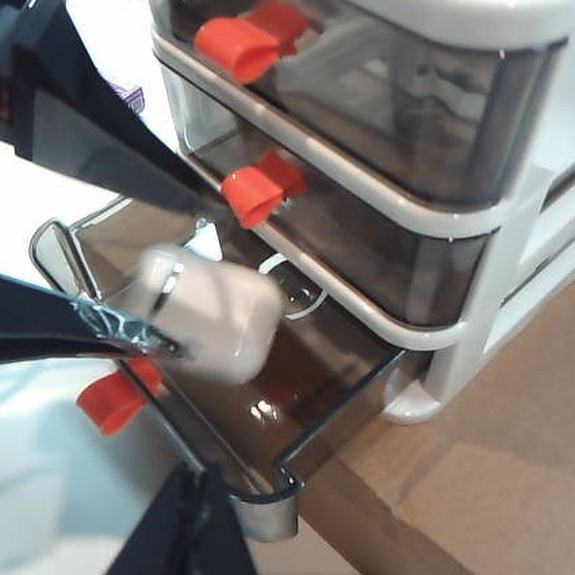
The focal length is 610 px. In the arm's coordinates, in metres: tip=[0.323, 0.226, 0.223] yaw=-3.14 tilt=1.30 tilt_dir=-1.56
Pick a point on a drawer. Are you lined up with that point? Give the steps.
Drawer: pixel (428, 112)
Spot straight below the gripper: below the picture
Gap right in the picture ~ 0.041 m
Gap up in the picture ~ 0.064 m
Picture right, in the arm's axes = (cos(yaw), sin(yaw)) = (cos(-3.14), sin(-3.14)) = (-1.000, -0.002)
Picture up, in the arm's axes = (-sin(yaw), cos(yaw)) = (0.002, -1.000)
Move = gap right * picture right + gap up * picture up = 0.041 * (-1.000, -0.002) + 0.064 * (0.002, -1.000) = (-0.041, -0.064) m
New position = tip + move = (0.323, 0.226) + (-0.041, -0.064) = (0.282, 0.162) m
Length of the move = sqrt((-0.041)**2 + (-0.064)**2) = 0.076 m
Lined up (within 0.02 m)? 0.076 >= 0.02, so no
